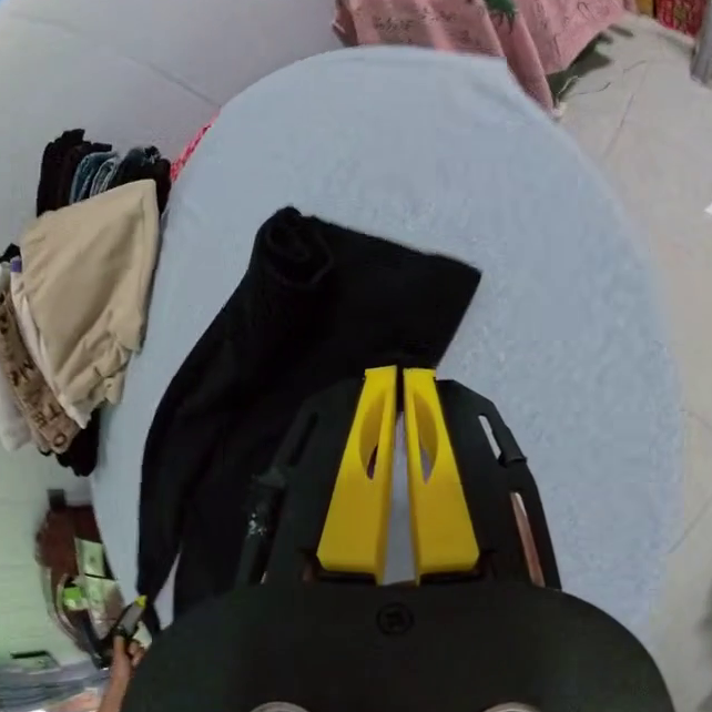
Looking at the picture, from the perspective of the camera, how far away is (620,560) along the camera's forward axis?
10.7cm

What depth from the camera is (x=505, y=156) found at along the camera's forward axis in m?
0.183

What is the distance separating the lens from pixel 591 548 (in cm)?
11.9

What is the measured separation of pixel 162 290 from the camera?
501 millimetres

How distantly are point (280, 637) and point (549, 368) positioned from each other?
17.4 centimetres

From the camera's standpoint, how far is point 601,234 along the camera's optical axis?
141 mm

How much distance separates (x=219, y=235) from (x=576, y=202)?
0.417 m

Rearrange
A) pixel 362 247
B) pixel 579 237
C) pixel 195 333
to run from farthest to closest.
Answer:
1. pixel 195 333
2. pixel 362 247
3. pixel 579 237

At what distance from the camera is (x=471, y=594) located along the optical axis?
4.2 cm

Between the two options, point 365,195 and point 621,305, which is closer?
point 621,305

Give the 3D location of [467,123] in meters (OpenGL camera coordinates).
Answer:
(0.083, 0.194, -0.204)

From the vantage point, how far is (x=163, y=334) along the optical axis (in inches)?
18.14

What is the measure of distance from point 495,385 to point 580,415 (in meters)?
0.053

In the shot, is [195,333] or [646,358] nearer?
[646,358]

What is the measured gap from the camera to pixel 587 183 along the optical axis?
0.486 feet

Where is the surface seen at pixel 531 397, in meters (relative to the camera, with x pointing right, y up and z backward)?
(0.100, -0.022, -0.156)

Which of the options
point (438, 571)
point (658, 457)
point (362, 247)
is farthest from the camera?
point (362, 247)

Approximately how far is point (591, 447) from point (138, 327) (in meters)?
0.645

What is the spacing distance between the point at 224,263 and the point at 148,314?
11.02 inches

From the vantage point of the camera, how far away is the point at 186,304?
421 millimetres

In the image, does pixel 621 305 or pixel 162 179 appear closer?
pixel 621 305

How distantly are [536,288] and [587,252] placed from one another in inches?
1.60

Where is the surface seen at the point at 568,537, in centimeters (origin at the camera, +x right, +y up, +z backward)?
(12.0, -10.3, -12.9)
